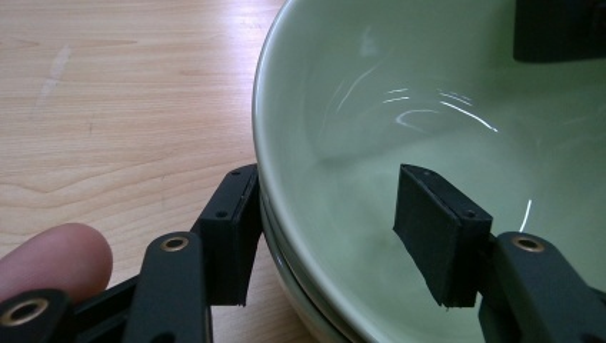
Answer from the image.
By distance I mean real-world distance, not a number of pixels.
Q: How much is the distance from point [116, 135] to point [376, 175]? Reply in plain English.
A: The distance is about 15.9 cm.
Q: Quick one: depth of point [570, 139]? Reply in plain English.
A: About 14.0 cm.
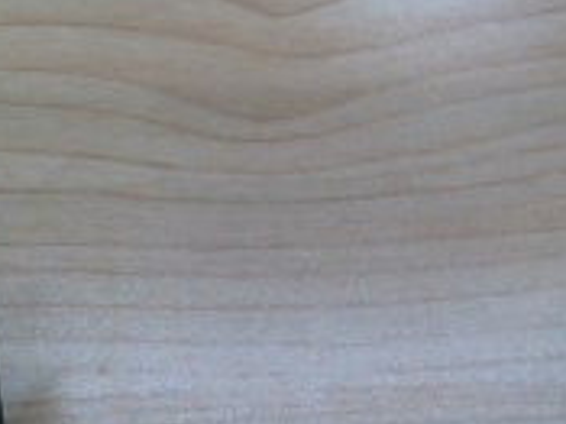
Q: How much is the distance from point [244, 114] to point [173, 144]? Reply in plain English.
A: The distance is about 1.3 cm.
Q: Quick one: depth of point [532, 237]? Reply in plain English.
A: About 11.0 cm.
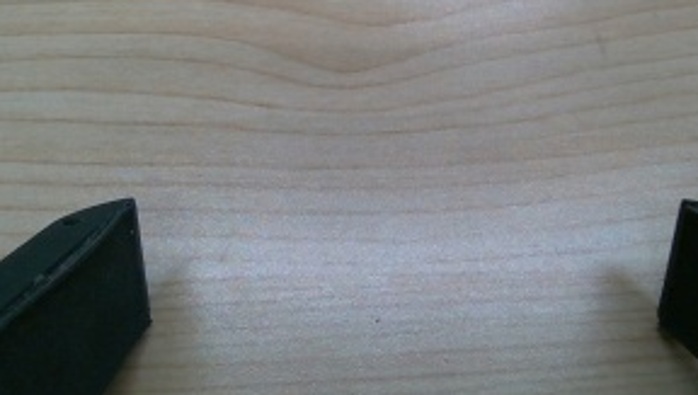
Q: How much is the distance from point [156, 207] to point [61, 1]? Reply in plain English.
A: The distance is about 6.5 cm.
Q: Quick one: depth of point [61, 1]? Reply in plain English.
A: About 13.0 cm.
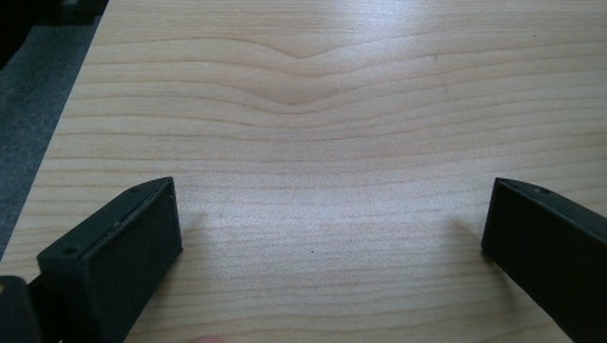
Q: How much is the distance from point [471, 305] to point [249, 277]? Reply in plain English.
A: The distance is about 6.4 cm.
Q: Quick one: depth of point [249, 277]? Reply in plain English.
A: About 9.2 cm.
